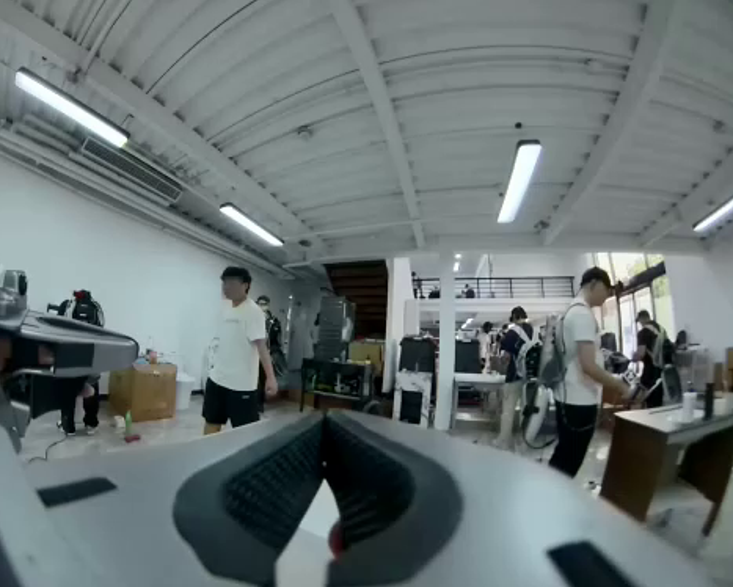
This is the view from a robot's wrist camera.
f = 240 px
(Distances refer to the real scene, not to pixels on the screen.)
Point (454, 388) lies at a distance from point (142, 325) of about 4.11 meters.
Straight-line distance, point (455, 371) to point (393, 190): 2.50 meters.
In camera coordinates, point (142, 325) has a depth of 2.22 meters.
Taking depth into account, point (368, 369) and point (222, 200) are 2.96 meters apart.
From the lens, point (454, 388) is about 2.93 meters away.
Of point (222, 200) and point (368, 369), the camera is closer to point (222, 200).
The depth of point (393, 190) is 2.50 meters.
Between point (335, 272) and point (455, 371), the one closer to the camera is point (455, 371).
